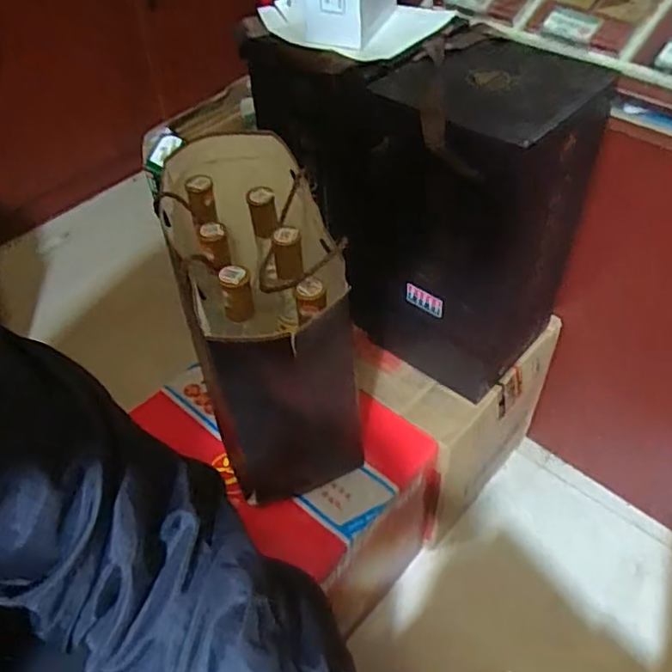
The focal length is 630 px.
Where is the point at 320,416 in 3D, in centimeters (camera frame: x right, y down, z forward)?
(-1.5, 7.6, 59.9)

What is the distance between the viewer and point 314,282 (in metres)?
0.54

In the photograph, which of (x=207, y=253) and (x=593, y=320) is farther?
(x=593, y=320)

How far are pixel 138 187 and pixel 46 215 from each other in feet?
0.70

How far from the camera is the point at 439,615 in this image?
904 mm

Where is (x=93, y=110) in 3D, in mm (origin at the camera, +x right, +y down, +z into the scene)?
(-537, -499, 1400)

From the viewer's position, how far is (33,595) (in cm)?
29.6

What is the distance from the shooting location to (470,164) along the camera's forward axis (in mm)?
577

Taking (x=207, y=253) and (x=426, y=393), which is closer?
(x=207, y=253)

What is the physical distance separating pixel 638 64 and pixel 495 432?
454 mm

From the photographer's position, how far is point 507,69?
0.62m

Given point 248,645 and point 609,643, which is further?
point 609,643

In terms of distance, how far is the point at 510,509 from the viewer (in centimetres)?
98.4

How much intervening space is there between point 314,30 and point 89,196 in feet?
3.12

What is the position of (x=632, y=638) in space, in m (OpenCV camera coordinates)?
(0.400, 0.409, 0.854)

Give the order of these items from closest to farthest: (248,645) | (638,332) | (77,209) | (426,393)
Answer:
(248,645) < (426,393) < (638,332) < (77,209)

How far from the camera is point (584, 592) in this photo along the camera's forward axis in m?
0.90

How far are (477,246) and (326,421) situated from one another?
0.762 ft

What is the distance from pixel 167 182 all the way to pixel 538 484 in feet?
2.40

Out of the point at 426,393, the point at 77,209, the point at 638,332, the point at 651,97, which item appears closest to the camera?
the point at 651,97

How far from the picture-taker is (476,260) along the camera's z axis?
65.1 cm

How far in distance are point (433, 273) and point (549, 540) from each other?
1.650ft

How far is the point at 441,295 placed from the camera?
70.3cm
